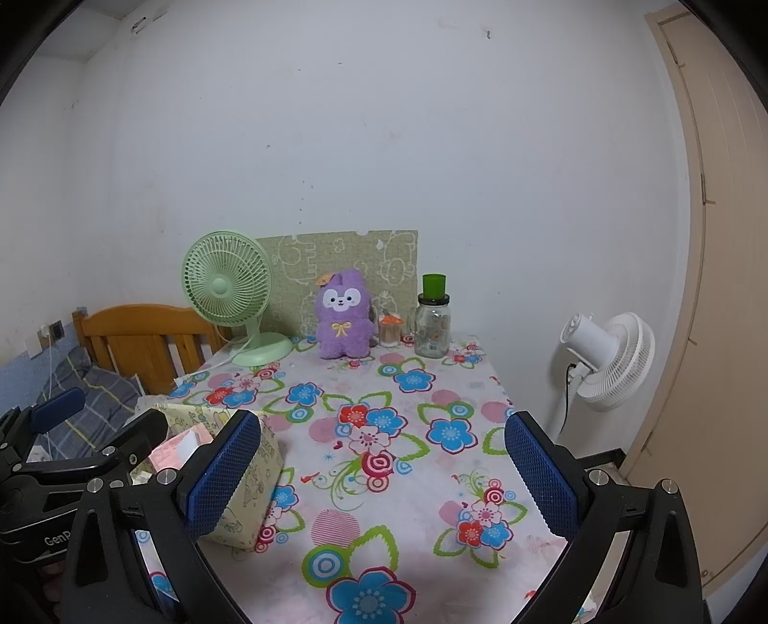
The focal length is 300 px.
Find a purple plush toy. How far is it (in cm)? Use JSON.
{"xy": [345, 328], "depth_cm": 67.6}
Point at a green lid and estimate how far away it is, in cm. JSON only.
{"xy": [433, 282], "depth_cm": 63.1}
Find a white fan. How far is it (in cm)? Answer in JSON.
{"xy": [617, 352], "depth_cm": 58.6}
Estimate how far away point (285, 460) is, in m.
0.387
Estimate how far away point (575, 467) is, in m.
0.068
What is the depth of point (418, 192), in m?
0.682
